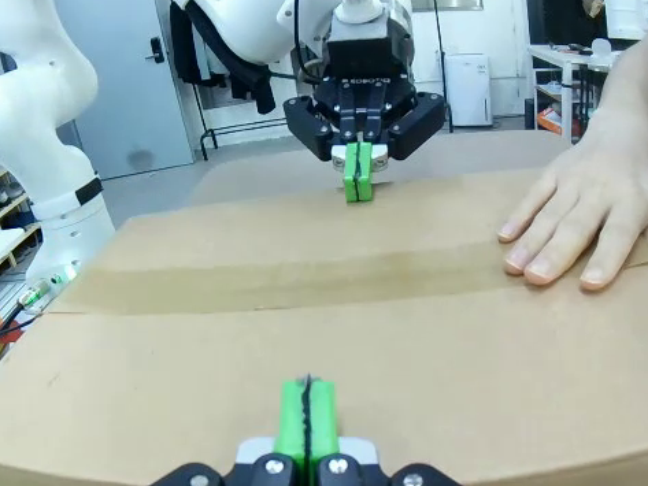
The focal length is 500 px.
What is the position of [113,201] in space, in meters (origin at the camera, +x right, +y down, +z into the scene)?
(-1.535, -0.317, 3.345)

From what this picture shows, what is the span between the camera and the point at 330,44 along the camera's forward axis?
36.9cm

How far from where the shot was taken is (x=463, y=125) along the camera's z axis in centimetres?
371.8

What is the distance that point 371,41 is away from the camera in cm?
36.0

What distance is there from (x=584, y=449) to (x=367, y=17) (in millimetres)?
343

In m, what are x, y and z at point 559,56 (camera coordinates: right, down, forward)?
(1.414, -1.115, 2.544)

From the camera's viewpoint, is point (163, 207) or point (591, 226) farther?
point (163, 207)

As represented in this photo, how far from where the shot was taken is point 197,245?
305mm

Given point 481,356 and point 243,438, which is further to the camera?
point 481,356

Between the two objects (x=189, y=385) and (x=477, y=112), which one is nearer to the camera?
(x=189, y=385)

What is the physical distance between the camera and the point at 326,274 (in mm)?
252

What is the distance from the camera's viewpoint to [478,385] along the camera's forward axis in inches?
6.63

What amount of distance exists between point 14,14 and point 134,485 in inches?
25.67

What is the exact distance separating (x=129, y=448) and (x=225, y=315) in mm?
92

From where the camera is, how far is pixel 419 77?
3709mm

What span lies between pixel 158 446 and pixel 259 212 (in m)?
0.212

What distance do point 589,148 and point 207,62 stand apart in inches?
144.29

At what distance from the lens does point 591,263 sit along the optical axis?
8.32 inches

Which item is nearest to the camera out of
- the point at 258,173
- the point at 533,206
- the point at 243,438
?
the point at 243,438

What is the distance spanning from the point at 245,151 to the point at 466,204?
3.714 m

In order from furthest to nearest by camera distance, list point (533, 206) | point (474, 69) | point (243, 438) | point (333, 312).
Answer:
point (474, 69)
point (533, 206)
point (333, 312)
point (243, 438)

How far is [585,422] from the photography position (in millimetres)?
142

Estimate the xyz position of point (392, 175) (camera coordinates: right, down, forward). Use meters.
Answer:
(0.093, -0.091, 0.657)
